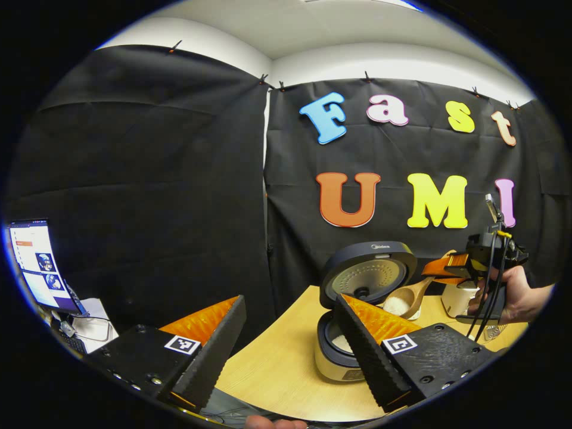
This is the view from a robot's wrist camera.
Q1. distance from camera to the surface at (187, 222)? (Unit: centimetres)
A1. 68.1

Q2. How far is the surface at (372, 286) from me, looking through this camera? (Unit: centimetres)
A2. 40.8

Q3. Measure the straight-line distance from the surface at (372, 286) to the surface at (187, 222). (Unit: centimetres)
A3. 68.2

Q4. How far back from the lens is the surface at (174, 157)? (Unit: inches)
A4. 23.9

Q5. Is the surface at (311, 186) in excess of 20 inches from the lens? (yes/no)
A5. Yes.

